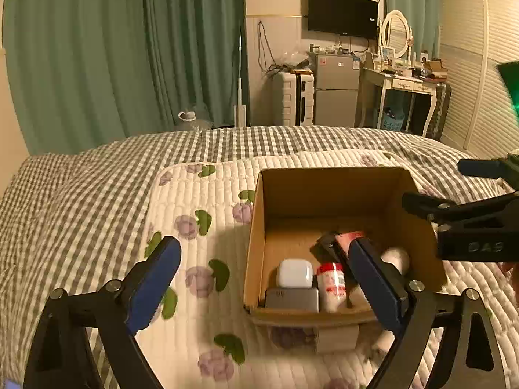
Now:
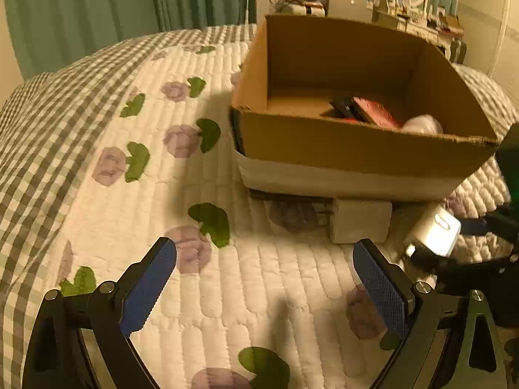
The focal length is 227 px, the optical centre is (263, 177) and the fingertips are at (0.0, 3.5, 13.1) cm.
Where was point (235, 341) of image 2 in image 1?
out of view
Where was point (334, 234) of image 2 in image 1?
[316, 348]
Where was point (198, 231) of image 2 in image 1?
[223, 352]
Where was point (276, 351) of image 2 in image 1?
out of view
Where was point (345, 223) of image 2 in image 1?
[324, 343]
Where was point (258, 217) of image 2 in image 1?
[263, 340]
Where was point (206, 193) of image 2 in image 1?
[224, 325]
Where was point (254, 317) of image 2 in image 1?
out of view
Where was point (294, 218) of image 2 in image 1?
[288, 339]
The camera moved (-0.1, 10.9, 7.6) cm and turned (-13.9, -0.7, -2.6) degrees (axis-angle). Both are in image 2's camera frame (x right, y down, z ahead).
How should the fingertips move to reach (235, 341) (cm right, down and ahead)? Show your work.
In image 1: out of view, so can't triangulate
Estimated depth ≈ 11.9 cm
Right of the camera ≈ -1.9 cm
Down from the camera ≈ 10.8 cm
Offset = (right, down, depth) - fingertips = (-1.9, 10.8, 11.9) - (0.0, 3.5, 13.1) = (-1.9, 7.3, -1.2) cm
Is that point where the fingertips would close? no
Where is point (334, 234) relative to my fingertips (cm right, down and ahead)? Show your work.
In image 1: (316, 348)
Lens distortion: too large to triangulate
Estimated depth ≈ 18.3 cm
Right of the camera ≈ 6.0 cm
Down from the camera ≈ 4.9 cm
Offset = (right, down, depth) - fingertips = (6.0, 4.9, 18.3) - (0.0, 3.5, 13.1) = (6.0, 1.4, 5.2) cm
Is that point where the fingertips would close? no
